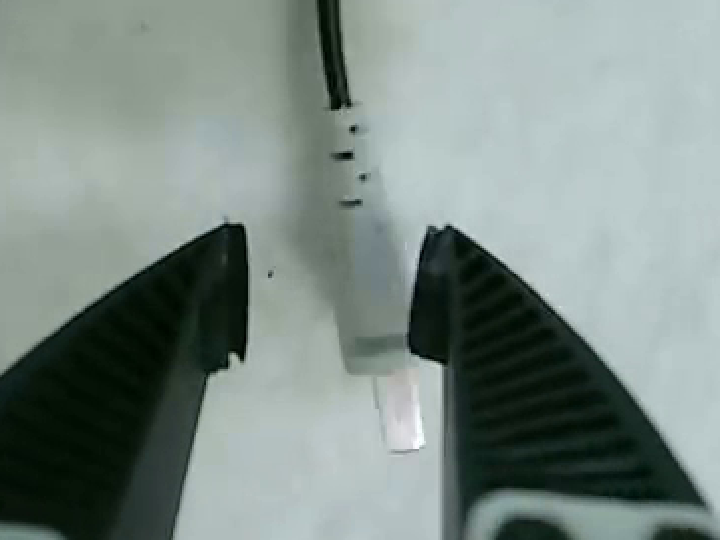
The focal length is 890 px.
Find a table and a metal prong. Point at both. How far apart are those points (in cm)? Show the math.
Table: at (689, 169), depth ≈ 14.7 cm
Metal prong: at (393, 419), depth ≈ 15.2 cm
Offset across the image ≈ 6.4 cm
Depth offset = 15.2 - 14.7 = 0.5 cm
Straight-line distance = √(offset across the image² + depth offset²) = √(6.4² + 0.5²) = 6.4 cm
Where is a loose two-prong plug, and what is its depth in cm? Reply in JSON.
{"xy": [365, 267], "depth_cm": 14.5}
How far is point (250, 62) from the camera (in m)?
0.139
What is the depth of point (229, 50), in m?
0.138
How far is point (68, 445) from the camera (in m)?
0.090
